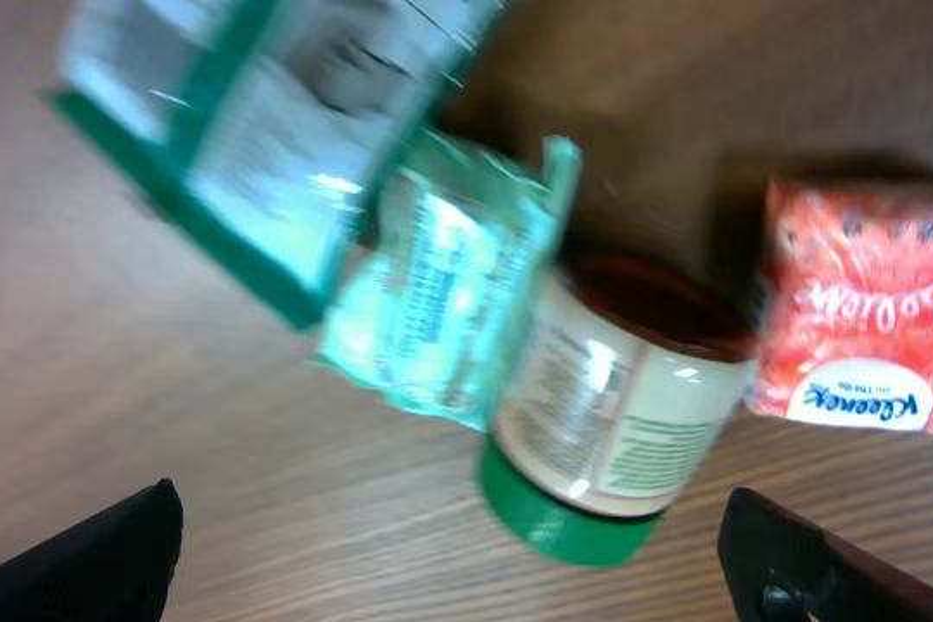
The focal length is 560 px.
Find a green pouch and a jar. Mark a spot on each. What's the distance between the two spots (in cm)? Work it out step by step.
Green pouch: pixel (424, 337), depth ≈ 18.7 cm
Jar: pixel (631, 377), depth ≈ 14.7 cm
Gap in the image plane ≈ 5.7 cm
Depth gap = 18.7 − 14.7 = 4.0 cm
Total distance = √(gap in the image plane² + depth gap²) = √(5.7² + 4.0²) = 7.0 cm
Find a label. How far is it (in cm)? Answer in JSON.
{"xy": [861, 391], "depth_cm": 16.6}
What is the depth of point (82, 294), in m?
0.277
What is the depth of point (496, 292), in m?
0.171
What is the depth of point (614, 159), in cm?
18.8
